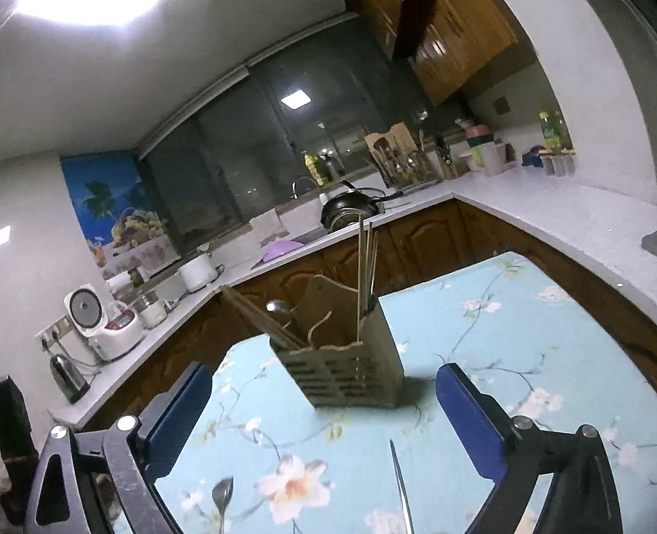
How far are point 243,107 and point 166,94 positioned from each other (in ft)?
1.96

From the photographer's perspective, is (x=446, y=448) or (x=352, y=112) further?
(x=352, y=112)

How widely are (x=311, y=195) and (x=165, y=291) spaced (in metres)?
1.16

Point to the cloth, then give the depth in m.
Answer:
[521,336], 0.307 m

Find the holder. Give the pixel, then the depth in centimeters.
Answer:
(343, 363), 31.0 centimeters

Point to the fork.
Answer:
[222, 513]

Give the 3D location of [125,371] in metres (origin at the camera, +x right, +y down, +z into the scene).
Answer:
(-0.781, 0.390, 0.807)

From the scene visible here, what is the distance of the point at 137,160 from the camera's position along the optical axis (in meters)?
1.90

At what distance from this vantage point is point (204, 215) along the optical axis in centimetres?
201.6

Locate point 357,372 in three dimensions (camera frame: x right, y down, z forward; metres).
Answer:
(0.035, 0.123, 0.309)

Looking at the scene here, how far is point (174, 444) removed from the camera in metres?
0.07

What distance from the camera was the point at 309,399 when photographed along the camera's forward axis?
14.64 inches

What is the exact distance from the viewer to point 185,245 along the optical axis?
6.929ft

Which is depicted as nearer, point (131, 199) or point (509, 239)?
point (509, 239)

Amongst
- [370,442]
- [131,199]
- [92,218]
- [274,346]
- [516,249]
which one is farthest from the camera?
[131,199]

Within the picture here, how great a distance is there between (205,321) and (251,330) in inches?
11.33

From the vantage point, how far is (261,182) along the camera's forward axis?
1.89 m

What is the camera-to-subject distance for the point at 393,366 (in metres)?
0.33

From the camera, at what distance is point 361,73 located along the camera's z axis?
5.104ft

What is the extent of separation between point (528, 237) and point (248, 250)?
173.4cm
